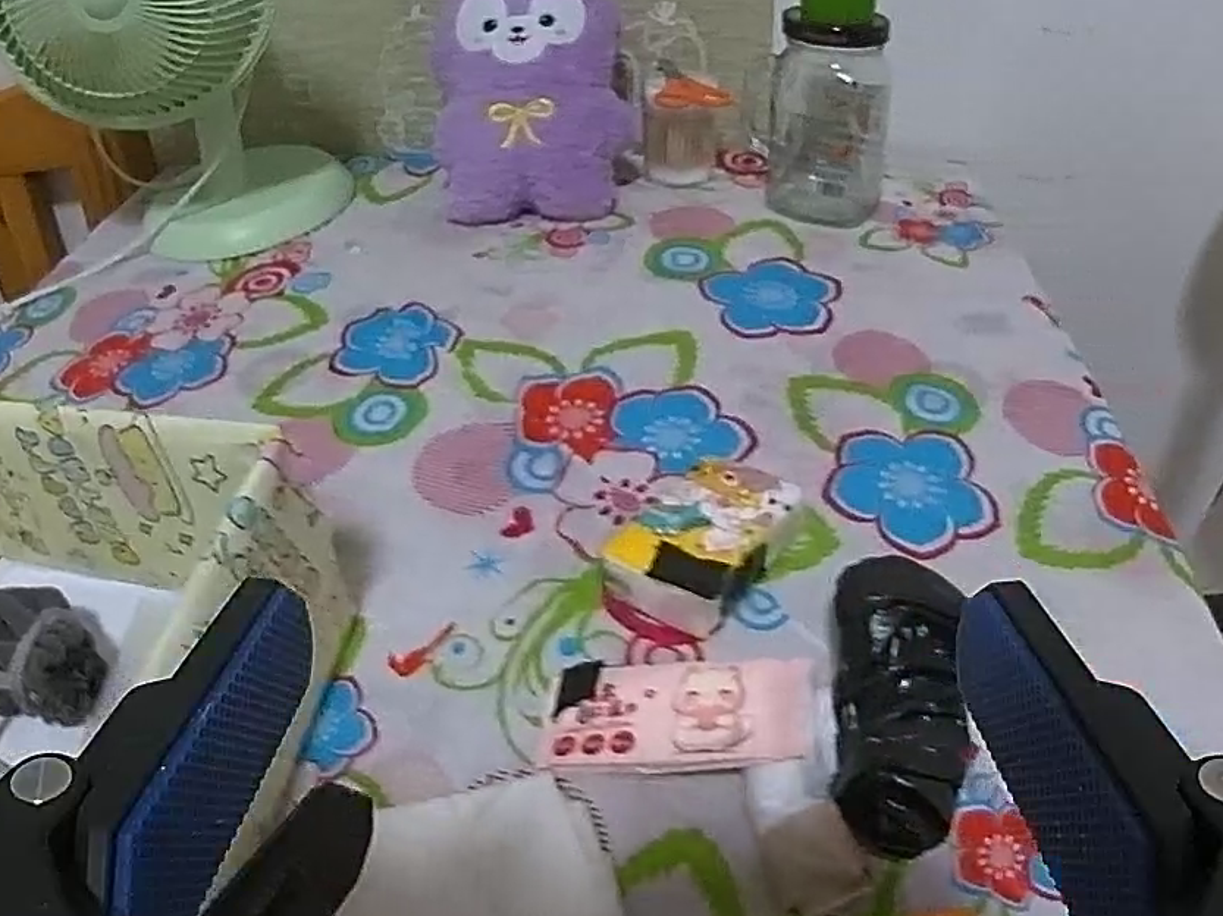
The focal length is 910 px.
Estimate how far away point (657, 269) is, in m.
0.568
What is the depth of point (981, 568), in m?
0.352
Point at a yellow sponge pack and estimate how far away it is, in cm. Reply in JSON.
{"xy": [699, 539], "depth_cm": 34.3}
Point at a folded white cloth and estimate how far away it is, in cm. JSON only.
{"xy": [494, 899], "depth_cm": 22.1}
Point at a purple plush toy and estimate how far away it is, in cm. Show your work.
Location: (526, 77)
Edge pixels: (440, 78), (617, 72)
Size in the image = sqrt((617 - 440)^2 + (78 - 72)^2) = 177 px
Real size: about 12.6 cm
Distance from the camera = focal length * real size / size in the image = 910 * 12.6 / 177 = 64.8 cm
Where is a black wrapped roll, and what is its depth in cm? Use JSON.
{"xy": [897, 708], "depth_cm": 26.8}
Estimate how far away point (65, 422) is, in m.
0.294
